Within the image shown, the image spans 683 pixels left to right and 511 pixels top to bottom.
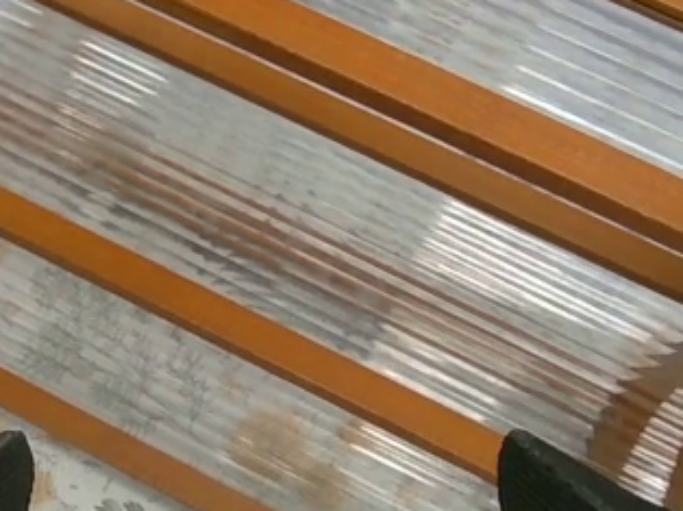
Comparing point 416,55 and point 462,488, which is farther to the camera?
point 462,488

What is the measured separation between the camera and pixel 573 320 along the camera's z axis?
0.577 meters

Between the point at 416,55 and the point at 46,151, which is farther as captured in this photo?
the point at 46,151

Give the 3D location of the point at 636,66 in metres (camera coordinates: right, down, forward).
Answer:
(0.096, -0.061, 0.295)

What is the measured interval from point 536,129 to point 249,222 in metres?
0.331

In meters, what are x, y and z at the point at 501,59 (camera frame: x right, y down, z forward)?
(0.051, -0.063, 0.289)

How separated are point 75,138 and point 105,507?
0.843ft

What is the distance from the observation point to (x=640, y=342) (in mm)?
531

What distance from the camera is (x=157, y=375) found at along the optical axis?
0.511 m

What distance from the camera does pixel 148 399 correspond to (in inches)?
19.81

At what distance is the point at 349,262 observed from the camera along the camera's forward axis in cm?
57.3

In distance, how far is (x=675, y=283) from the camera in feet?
1.361

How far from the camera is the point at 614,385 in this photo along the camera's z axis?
0.544 m

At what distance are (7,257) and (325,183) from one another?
218mm

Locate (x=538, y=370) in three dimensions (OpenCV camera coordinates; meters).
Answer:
(0.126, 0.075, 0.556)

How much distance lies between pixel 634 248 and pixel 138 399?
11.31 inches

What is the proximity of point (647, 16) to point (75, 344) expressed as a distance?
36.3 cm

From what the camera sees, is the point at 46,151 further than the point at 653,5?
Yes

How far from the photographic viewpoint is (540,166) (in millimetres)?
263

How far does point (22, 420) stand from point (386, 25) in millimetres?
329

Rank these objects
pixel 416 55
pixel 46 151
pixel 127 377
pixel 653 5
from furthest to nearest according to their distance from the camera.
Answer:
pixel 46 151 > pixel 127 377 > pixel 653 5 > pixel 416 55

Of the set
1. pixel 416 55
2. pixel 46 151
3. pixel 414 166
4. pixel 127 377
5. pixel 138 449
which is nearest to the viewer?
pixel 416 55

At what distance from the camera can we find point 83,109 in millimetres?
588
